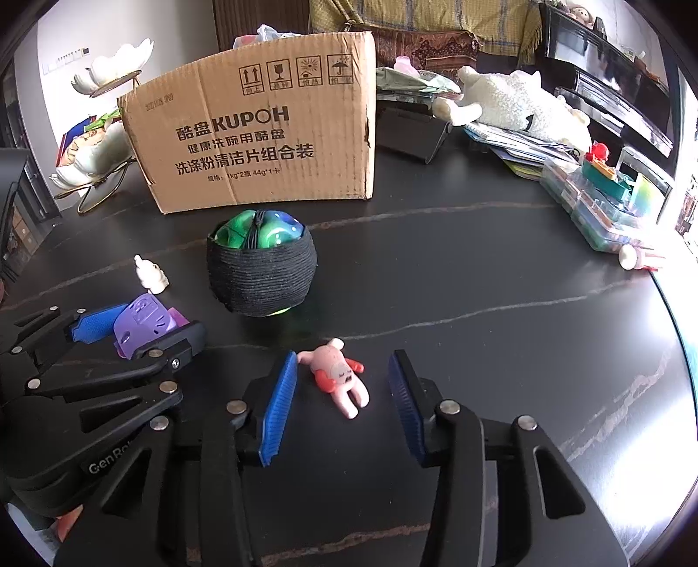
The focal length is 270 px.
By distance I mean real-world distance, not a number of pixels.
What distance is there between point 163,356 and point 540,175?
0.427 m

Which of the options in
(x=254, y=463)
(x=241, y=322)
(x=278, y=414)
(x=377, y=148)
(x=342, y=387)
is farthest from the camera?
(x=377, y=148)

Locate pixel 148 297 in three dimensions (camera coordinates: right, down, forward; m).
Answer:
(-0.119, 0.008, 0.133)

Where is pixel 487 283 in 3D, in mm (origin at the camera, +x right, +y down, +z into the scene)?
(102, 0, 169)

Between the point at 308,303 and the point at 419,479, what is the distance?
0.121 meters

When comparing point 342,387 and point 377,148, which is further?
point 377,148

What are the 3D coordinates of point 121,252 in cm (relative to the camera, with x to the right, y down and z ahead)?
(-24.3, -3.5, 22.0)

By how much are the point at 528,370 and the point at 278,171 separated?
0.240m

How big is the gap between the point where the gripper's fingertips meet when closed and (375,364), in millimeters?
21

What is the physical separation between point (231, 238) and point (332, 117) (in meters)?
0.124

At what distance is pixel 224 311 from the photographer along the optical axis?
6.53 inches

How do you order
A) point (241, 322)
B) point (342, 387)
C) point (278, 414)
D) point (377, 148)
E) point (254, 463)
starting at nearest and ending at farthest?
point (254, 463)
point (278, 414)
point (342, 387)
point (241, 322)
point (377, 148)

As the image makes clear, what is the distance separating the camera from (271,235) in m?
0.125

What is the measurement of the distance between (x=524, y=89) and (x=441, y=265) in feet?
1.231

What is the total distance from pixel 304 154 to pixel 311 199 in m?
0.046

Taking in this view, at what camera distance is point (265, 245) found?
122mm

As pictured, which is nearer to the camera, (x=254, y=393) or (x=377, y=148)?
(x=254, y=393)

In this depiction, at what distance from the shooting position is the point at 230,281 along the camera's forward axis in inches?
4.81

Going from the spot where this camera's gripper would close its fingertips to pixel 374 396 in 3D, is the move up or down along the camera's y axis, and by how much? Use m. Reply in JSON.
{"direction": "down", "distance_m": 0.021}

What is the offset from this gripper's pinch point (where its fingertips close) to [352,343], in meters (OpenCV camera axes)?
(0.005, -0.004, 0.019)

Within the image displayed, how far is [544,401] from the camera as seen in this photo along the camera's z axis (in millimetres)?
111

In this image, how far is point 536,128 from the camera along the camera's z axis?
0.288 m

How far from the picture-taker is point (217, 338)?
153 millimetres

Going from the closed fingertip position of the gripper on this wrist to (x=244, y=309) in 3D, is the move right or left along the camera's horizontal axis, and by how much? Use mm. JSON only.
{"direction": "left", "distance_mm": 51}

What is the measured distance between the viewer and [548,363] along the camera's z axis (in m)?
0.125

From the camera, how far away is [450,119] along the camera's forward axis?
0.985ft

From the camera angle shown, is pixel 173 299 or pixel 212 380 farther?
pixel 173 299
